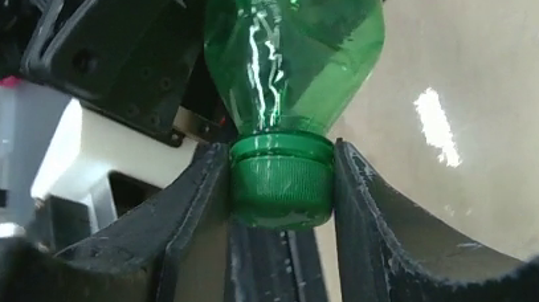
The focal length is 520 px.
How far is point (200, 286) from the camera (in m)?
0.093
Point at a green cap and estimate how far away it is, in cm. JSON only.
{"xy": [282, 170], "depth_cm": 13.4}
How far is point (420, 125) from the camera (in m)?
0.470
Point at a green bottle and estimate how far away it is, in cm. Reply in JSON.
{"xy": [294, 25], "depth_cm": 15.3}
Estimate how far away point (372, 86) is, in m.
0.510
